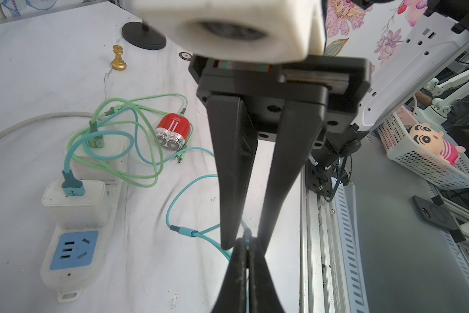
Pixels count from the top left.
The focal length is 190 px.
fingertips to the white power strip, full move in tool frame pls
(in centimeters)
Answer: 18.5 left, 10.6 down and 6.6 forward
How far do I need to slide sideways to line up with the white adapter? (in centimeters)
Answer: 16.8 left
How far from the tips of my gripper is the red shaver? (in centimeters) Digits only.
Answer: 29.3
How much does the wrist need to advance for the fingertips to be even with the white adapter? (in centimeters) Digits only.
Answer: 8.0
